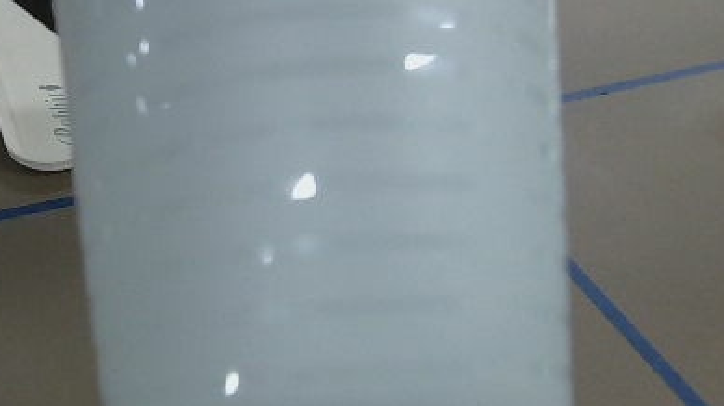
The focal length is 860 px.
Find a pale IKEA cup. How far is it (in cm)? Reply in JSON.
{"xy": [307, 26], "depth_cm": 14.3}
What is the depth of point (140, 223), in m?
0.153
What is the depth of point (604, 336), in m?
0.461
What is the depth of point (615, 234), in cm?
52.6
